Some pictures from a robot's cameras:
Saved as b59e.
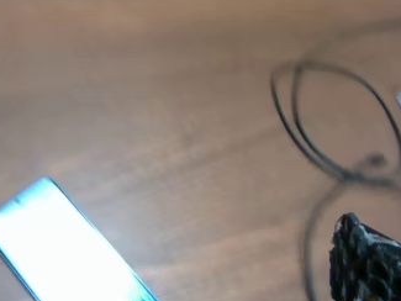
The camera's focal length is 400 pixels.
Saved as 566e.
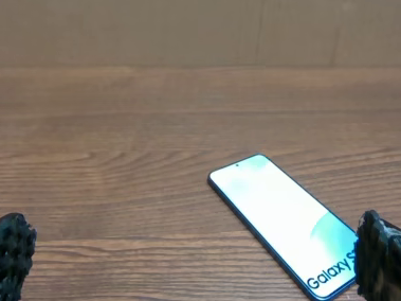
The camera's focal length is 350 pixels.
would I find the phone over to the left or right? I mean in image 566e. right
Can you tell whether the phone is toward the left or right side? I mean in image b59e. left
